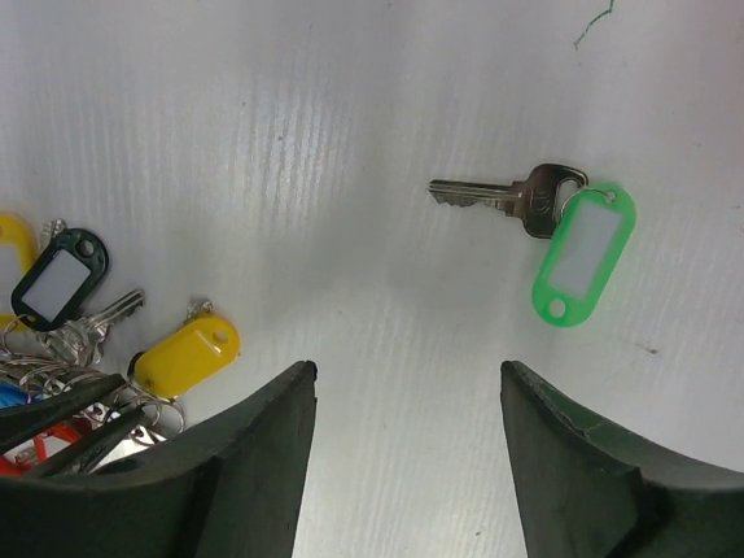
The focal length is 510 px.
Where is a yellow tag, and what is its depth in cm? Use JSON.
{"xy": [202, 347], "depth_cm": 19.9}
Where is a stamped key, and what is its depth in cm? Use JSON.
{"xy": [534, 200], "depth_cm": 16.9}
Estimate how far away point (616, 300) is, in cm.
17.9
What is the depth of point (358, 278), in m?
0.187
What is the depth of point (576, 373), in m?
0.190
